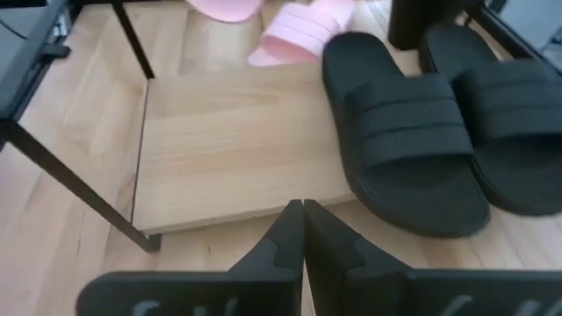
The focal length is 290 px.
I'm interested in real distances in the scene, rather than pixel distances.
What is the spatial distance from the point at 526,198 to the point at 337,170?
5.71 inches

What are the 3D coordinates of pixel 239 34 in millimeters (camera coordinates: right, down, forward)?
(-68, -211, 478)

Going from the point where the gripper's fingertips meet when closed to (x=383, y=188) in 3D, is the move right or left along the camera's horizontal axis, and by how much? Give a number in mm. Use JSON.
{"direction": "right", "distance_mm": 72}

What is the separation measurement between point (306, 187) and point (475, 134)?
0.148 m

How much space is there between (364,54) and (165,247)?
0.943ft

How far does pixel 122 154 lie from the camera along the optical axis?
33.0 cm

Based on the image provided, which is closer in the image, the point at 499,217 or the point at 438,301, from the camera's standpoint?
the point at 438,301

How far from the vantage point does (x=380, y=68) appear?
30.4 cm

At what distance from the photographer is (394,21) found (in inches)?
17.12

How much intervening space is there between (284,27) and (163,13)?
26.3cm

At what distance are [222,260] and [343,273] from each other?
218mm

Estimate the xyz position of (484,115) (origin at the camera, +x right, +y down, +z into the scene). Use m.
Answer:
(0.169, -0.037, 0.234)

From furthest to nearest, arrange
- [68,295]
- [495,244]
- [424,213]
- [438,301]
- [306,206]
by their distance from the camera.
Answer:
[495,244] → [68,295] → [424,213] → [306,206] → [438,301]

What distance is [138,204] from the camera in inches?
9.34

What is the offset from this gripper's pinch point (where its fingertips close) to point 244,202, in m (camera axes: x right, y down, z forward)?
(-0.040, 0.016, 0.128)

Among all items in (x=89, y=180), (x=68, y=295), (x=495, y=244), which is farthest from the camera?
(x=89, y=180)

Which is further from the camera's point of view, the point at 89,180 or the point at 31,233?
the point at 89,180

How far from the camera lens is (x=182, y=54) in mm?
444

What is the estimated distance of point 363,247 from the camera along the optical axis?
0.069 meters

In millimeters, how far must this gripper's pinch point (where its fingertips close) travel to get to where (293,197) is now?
133

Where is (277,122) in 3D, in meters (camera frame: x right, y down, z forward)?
(-0.002, -0.039, 0.291)

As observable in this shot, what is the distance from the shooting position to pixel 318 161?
0.264 m

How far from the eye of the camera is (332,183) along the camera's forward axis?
0.824 feet

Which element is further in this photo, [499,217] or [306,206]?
[499,217]

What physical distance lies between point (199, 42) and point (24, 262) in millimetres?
366

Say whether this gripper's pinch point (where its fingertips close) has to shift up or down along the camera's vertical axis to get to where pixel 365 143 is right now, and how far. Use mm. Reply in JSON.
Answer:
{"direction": "up", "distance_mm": 32}

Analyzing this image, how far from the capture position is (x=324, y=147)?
0.274m
